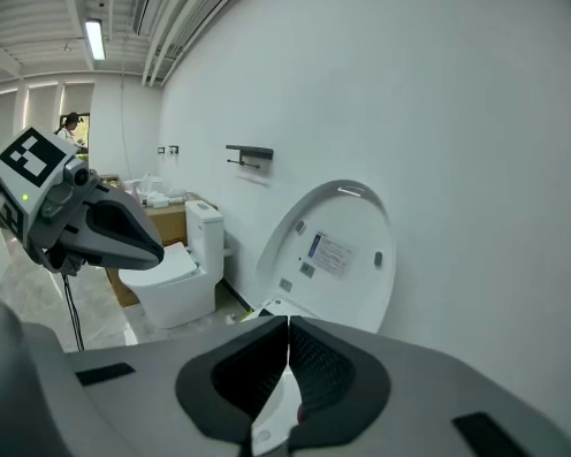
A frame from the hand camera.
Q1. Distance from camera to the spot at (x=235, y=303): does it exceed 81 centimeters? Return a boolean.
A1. true

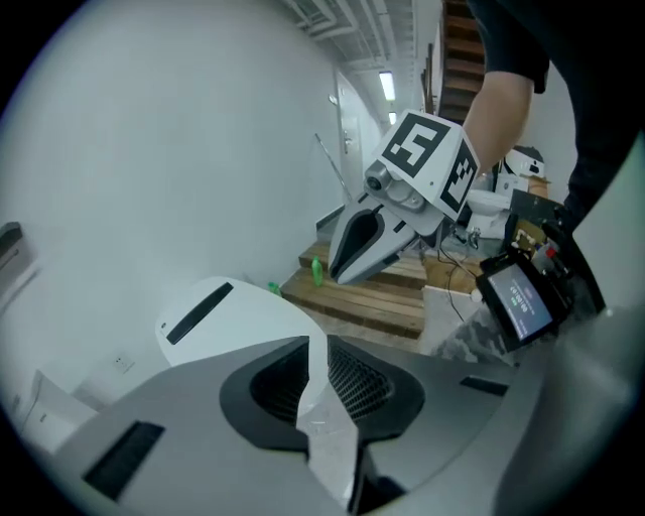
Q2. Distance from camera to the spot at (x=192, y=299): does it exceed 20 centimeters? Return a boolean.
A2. true

